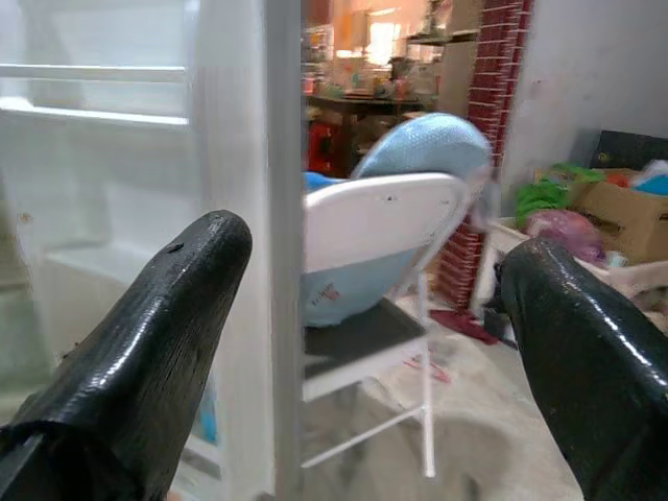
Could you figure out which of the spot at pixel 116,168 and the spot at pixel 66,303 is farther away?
the spot at pixel 66,303
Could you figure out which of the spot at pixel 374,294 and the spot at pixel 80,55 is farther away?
the spot at pixel 374,294
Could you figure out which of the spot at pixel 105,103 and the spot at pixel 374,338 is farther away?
the spot at pixel 374,338
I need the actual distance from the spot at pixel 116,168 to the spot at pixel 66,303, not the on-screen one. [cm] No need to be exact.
~25 centimeters
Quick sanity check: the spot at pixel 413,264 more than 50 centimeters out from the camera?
yes
